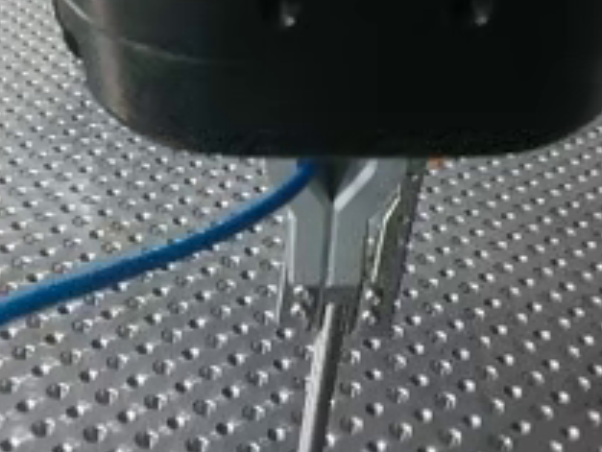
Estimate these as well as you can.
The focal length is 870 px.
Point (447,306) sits 42.4 cm from the camera.
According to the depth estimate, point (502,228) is 48.5 cm from the camera.
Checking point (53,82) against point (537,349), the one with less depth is point (537,349).
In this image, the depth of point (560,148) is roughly 57.4 cm.
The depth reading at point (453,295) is 43.3 cm.
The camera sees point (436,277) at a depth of 44.2 cm.
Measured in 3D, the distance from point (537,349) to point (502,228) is 9.7 cm.
